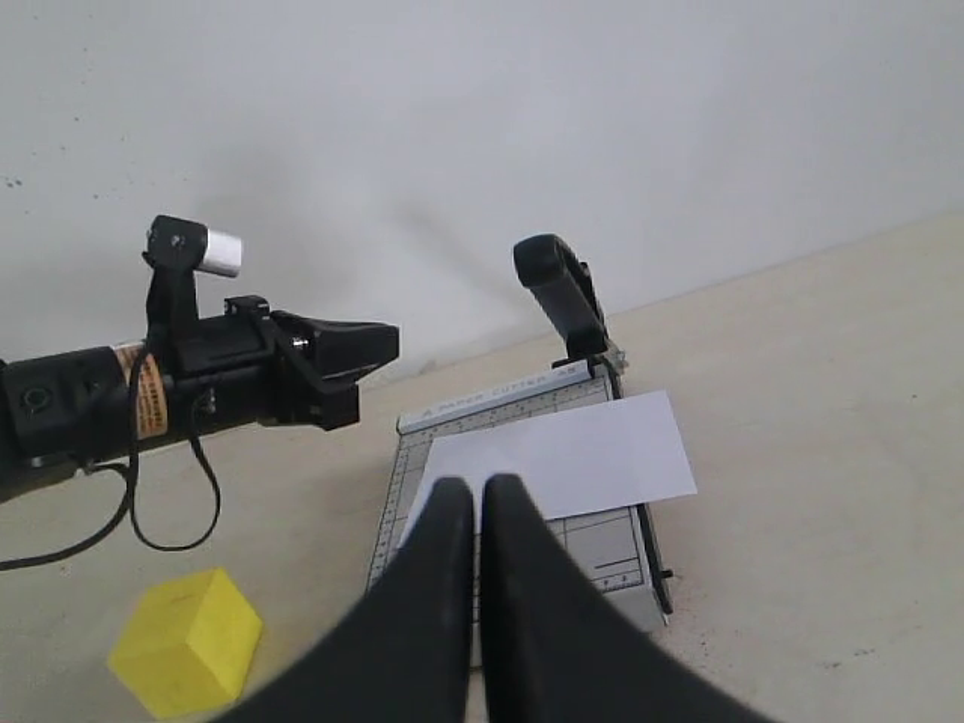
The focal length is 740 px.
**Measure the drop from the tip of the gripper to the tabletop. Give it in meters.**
0.269 m.

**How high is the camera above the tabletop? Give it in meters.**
0.348 m.

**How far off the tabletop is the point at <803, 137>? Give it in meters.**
0.108 m.

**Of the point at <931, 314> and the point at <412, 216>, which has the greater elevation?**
The point at <412, 216>.

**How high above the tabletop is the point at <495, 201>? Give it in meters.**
0.147 m.

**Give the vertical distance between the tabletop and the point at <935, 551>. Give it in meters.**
0.000 m.

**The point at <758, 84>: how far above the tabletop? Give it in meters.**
0.163 m.

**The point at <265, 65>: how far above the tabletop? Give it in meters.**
0.322 m.

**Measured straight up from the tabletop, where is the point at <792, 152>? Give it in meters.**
0.098 m.

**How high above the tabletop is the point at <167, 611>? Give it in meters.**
0.064 m.

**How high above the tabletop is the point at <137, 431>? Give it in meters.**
0.207 m.

